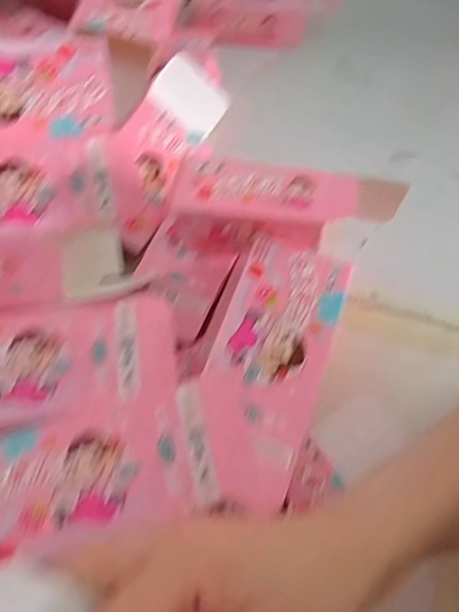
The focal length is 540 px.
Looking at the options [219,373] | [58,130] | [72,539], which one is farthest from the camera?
[58,130]

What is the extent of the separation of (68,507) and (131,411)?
0.191 feet

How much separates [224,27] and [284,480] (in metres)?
0.490

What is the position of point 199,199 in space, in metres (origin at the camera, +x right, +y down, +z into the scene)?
(-0.020, -0.075, 0.367)

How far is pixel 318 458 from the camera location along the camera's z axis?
0.362 metres

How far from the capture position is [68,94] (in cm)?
39.5

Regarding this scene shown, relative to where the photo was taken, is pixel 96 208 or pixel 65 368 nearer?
pixel 65 368

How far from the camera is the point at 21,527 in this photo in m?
0.311

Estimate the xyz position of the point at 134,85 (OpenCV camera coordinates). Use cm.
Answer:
(-8.1, -19.3, 45.8)

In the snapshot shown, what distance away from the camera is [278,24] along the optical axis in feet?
1.872

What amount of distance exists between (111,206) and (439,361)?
286mm

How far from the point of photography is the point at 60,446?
0.330 metres

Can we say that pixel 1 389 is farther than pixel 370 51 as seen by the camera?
No

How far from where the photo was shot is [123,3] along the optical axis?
0.441 m

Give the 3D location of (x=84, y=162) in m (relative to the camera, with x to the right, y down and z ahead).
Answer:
(-0.108, -0.110, 0.407)

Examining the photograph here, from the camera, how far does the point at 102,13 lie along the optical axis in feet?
1.454

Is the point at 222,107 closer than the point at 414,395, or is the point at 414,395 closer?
the point at 414,395

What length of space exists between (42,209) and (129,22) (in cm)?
17.7

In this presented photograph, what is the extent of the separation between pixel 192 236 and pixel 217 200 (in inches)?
2.56

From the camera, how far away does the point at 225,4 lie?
0.573 metres

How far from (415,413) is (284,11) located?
1.475 ft

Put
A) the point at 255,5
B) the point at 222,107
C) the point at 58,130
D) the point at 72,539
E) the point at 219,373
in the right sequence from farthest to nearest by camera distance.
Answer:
the point at 255,5 > the point at 222,107 > the point at 58,130 > the point at 219,373 > the point at 72,539

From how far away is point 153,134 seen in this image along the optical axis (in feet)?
1.399
